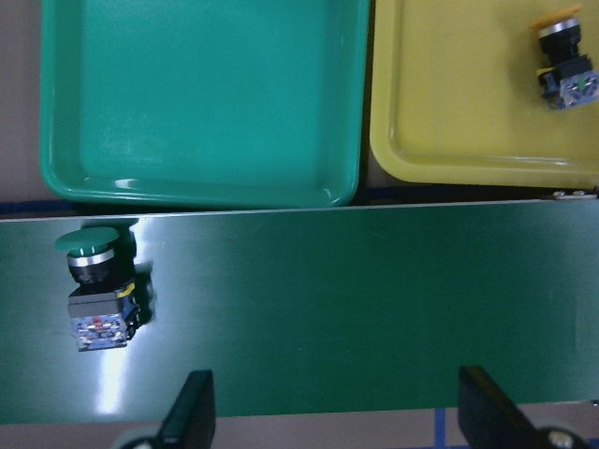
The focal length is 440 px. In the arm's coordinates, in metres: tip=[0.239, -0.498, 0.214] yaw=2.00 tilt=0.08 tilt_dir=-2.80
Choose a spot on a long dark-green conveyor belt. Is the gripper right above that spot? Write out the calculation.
Long dark-green conveyor belt: pixel (340, 309)
Spot straight below the gripper: (317, 299)
Gap right in the image ≈ 0.015 m
Gap up in the image ≈ -0.007 m
Image right, in the arm's axes = (cos(yaw), sin(yaw)) = (cos(2.00), sin(2.00)) = (-0.416, 0.909)
Image up, in the arm's axes = (-sin(yaw), cos(yaw)) = (-0.909, -0.416)
Move = gap right × image right + gap up × image up = 0.015 × (-0.416, 0.909) + (-0.007) × (-0.909, -0.416) = (0.000, 0.017) m
New position = tip + move = (0.239, -0.498) + (0.000, 0.017) = (0.239, -0.481) m
Length of the move = √(0.000² + 0.017²) = 0.017 m
Lined up (within 0.02 m)? 0.017 < 0.02, so yes
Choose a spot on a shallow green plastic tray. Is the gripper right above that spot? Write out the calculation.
Shallow green plastic tray: pixel (221, 103)
Spot straight below the gripper: (317, 299)
Gap right in the image ≈ -0.075 m
Gap up in the image ≈ 0.153 m
Image right, in the arm's axes = (cos(yaw), sin(yaw)) = (cos(2.00), sin(2.00)) = (-0.416, 0.909)
Image up, in the arm's axes = (-sin(yaw), cos(yaw)) = (-0.909, -0.416)
Move = gap right × image right + gap up × image up = -0.075 × (-0.416, 0.909) + 0.153 × (-0.909, -0.416) = (-0.108, -0.132) m
New position = tip + move = (0.239, -0.498) + (-0.108, -0.132) = (0.131, -0.630) m
Length of the move = √((-0.108)² + (-0.132)²) = 0.171 m
Lined up (within 0.02 m)? 0.171 ≥ 0.02, so no
